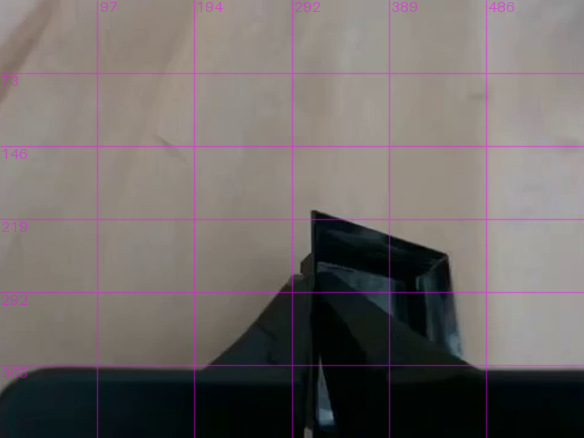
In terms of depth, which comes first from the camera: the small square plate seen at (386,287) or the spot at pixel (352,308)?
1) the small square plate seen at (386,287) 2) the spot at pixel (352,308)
2) the spot at pixel (352,308)
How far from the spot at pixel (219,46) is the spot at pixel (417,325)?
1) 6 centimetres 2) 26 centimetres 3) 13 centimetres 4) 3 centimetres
3) 13 centimetres
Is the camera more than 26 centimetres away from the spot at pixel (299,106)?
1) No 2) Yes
1) No
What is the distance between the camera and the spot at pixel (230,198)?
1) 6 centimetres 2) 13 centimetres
2) 13 centimetres
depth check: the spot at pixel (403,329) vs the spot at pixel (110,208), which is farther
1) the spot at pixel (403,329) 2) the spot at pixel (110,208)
2) the spot at pixel (110,208)
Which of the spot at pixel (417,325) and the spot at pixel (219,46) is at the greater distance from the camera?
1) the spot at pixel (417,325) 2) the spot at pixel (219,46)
2) the spot at pixel (219,46)
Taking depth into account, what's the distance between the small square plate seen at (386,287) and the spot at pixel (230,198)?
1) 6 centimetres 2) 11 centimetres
1) 6 centimetres
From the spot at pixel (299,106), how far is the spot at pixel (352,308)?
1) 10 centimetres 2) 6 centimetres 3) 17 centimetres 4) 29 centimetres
1) 10 centimetres
